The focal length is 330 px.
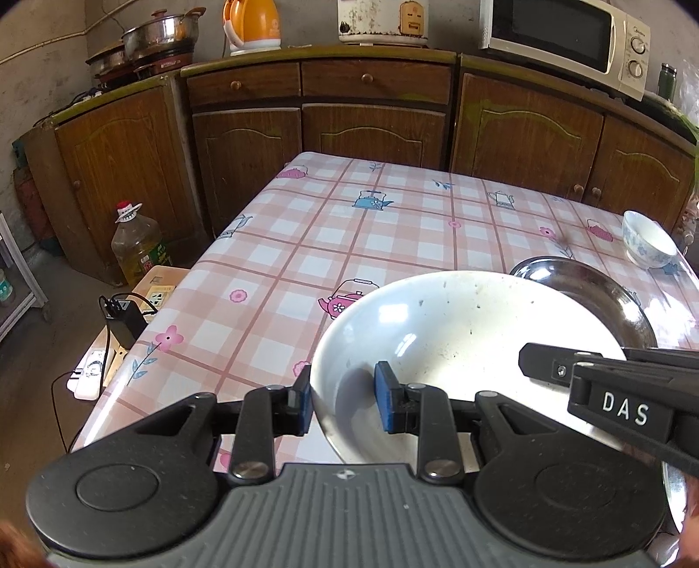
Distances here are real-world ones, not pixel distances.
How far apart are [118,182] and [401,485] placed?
111.5 centimetres

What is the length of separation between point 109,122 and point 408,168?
2.860ft

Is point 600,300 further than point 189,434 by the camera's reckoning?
Yes

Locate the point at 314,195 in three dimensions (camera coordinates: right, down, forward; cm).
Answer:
(-5.5, -17.0, 52.0)

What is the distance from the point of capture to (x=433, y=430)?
0.075 m

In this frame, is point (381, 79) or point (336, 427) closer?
point (336, 427)

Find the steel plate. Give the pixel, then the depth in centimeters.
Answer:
(612,288), 32.3 centimeters

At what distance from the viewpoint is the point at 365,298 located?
178mm

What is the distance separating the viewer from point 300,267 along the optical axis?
389mm

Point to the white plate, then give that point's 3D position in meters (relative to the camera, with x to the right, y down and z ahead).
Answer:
[459, 328], at (0.067, 0.018, 0.189)

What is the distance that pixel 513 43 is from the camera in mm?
535

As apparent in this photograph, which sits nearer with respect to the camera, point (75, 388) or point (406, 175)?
point (75, 388)

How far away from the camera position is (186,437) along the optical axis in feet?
0.220

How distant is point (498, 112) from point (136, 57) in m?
1.154

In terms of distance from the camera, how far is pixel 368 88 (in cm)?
67.3

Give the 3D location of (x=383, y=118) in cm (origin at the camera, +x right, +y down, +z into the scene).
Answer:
(8.9, -44.5, 71.9)

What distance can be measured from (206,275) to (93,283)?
1.108 metres

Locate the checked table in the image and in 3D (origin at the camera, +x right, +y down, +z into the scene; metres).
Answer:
[349,227], at (0.003, -0.099, 0.452)

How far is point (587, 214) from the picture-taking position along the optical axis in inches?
20.52

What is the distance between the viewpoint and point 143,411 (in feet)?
0.782

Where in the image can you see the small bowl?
(648, 240)
